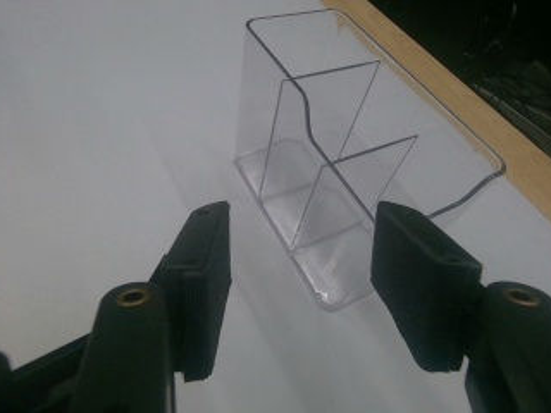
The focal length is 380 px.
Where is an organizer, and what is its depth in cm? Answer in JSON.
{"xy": [338, 100], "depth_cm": 20.3}
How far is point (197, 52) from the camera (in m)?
0.339
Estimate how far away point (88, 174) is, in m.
0.242
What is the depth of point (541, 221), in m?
0.279
